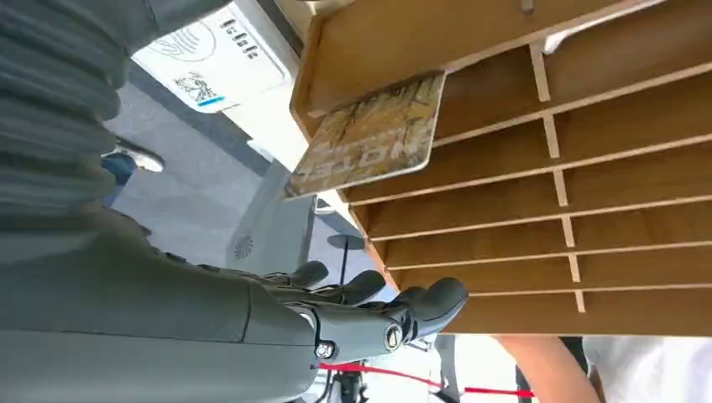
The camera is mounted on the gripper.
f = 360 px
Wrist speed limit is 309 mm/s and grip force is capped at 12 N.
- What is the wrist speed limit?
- 309 mm/s
- How far back from the lens is the card at pixel column 369, row 138 in centimetres? Format: JSON
- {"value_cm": 12.6}
- Say how far pixel column 348, row 126 is from the card at pixel column 369, row 138. Give it in centimetres. Format: JSON
- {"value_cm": 2.1}
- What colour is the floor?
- The floor is grey.
- Pixel column 127, row 113 — depth in centimetres? Format: JSON
- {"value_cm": 162.1}
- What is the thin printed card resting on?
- It is resting on a brown rack divided into rows of slots.
- Pixel column 584, row 239 to pixel column 693, row 180, how far in centimetres? Format: JSON
- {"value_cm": 4.7}
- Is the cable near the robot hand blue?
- No, it's red.
